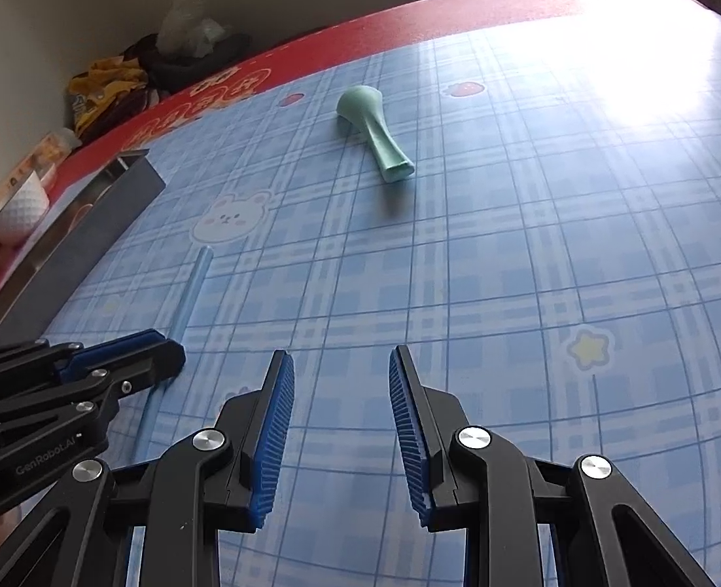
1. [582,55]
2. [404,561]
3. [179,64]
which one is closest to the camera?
[404,561]

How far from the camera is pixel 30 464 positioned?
0.09m

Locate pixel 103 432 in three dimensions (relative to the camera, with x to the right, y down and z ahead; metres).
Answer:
(-0.092, 0.052, 0.119)

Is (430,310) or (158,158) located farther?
(158,158)

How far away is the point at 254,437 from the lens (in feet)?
0.26

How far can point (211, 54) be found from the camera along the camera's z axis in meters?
0.98

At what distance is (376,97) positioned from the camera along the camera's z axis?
0.26 meters

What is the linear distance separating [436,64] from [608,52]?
14.7cm

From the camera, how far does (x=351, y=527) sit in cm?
11.5

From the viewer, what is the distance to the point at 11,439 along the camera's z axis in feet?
0.31

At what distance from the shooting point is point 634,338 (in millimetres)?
116

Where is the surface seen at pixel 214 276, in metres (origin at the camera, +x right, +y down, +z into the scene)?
(-0.084, -0.009, 0.222)

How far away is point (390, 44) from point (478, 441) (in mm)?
412

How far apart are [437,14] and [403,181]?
0.33 m

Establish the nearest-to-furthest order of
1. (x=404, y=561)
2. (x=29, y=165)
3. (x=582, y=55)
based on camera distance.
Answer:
1. (x=404, y=561)
2. (x=582, y=55)
3. (x=29, y=165)

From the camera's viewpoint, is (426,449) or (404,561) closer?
(426,449)

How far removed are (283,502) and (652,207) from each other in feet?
0.63

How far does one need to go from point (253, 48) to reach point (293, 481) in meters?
1.41

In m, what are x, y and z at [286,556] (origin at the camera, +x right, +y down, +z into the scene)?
(-0.023, 0.089, 0.114)

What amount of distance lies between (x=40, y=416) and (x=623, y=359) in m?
0.20

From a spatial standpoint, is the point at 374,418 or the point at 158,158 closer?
the point at 374,418

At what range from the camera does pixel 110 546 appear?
0.06 metres

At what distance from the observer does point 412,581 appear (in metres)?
0.10
